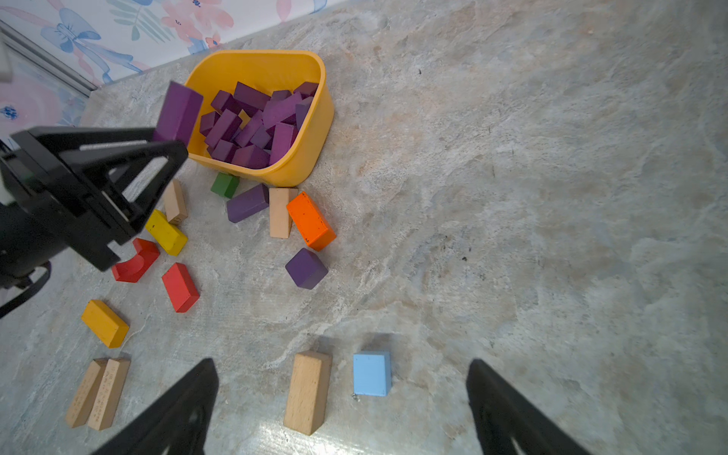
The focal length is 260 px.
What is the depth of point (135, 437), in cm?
6.5
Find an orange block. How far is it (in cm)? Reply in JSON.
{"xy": [310, 220], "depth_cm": 31.1}
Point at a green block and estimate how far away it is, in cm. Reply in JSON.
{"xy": [224, 185], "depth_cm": 39.2}
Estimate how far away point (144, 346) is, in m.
0.375
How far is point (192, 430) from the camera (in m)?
0.084
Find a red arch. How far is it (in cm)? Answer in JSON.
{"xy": [137, 259], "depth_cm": 41.0}
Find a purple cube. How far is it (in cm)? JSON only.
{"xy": [306, 268], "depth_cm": 29.8}
